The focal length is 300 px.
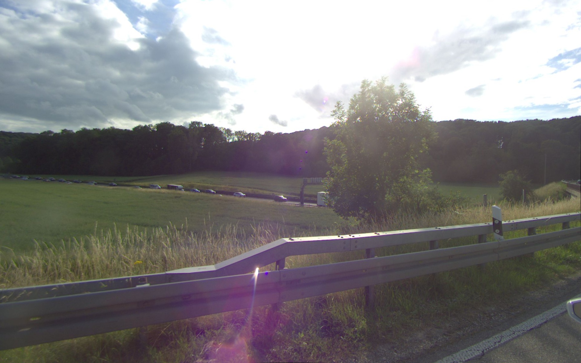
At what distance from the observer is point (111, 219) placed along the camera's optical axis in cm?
3469

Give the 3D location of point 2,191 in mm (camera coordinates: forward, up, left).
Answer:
(75360, -1854, 73376)

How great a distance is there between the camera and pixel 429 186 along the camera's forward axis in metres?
13.6

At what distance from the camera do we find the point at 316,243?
25.3 meters

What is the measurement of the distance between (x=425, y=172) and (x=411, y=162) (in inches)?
95.9

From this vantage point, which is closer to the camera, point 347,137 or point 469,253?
point 469,253

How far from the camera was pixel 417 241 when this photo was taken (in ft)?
13.9

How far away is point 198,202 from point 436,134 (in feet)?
180

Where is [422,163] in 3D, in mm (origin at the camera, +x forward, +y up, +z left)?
(12412, 805, -5421)

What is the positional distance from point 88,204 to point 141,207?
1088 centimetres

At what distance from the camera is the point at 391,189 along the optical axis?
44.5 ft

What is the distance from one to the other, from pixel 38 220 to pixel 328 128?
31.1m

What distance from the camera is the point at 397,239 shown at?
157 inches

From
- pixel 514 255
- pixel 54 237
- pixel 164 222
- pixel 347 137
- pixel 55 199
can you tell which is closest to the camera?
pixel 514 255

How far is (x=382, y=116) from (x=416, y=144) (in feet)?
6.75

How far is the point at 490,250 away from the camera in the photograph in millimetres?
4909

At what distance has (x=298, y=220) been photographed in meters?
40.8

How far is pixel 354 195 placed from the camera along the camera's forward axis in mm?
13202

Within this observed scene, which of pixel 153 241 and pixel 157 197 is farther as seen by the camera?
pixel 157 197

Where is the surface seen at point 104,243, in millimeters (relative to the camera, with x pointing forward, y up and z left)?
(21411, -4132, 13521)

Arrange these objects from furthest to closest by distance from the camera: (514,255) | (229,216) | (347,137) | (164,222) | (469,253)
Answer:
(229,216) → (164,222) → (347,137) → (514,255) → (469,253)

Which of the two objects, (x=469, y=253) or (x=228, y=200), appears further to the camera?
(x=228, y=200)

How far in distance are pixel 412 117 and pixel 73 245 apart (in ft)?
70.2
